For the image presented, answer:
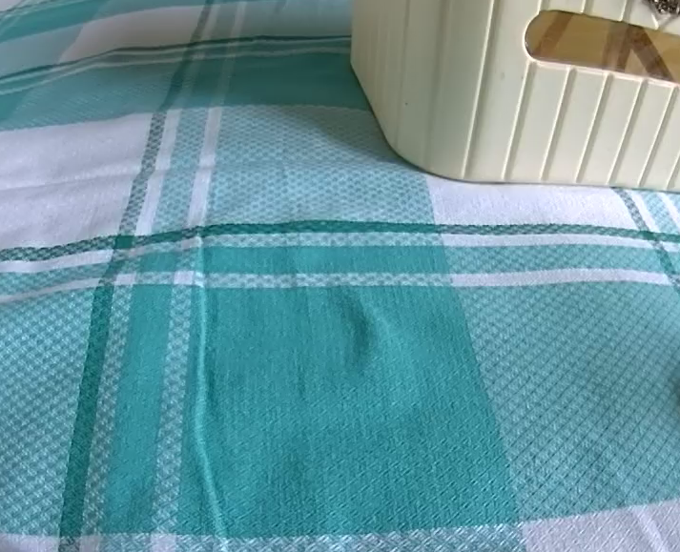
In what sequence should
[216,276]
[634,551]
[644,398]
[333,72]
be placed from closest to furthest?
1. [634,551]
2. [644,398]
3. [216,276]
4. [333,72]

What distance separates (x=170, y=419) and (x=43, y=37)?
325mm

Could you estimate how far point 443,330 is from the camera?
0.152 meters

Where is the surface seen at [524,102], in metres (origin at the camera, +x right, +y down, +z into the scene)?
(0.060, -0.059, 0.183)

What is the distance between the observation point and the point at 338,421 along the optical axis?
0.130 meters

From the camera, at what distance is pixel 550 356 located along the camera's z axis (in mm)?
148

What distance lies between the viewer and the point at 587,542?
10.9 cm

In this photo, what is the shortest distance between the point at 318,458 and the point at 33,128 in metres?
0.203

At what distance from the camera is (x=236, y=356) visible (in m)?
0.143

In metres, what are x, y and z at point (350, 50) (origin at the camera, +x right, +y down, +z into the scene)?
(0.007, -0.119, 0.293)

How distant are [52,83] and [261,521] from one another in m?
0.258

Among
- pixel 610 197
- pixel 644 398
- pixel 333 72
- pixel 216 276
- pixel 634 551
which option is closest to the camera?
pixel 634 551

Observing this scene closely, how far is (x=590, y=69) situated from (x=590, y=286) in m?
0.074

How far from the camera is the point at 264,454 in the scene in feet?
0.402

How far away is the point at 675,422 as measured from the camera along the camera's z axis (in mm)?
133

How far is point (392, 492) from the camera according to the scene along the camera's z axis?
0.385 ft

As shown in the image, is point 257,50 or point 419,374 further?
point 257,50

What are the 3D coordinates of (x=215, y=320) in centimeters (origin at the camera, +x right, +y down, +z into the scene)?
(-3.2, 1.1, 15.1)

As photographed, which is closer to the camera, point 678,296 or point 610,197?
point 678,296

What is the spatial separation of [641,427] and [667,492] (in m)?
0.018

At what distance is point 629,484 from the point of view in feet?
0.394

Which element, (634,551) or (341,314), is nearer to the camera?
(634,551)
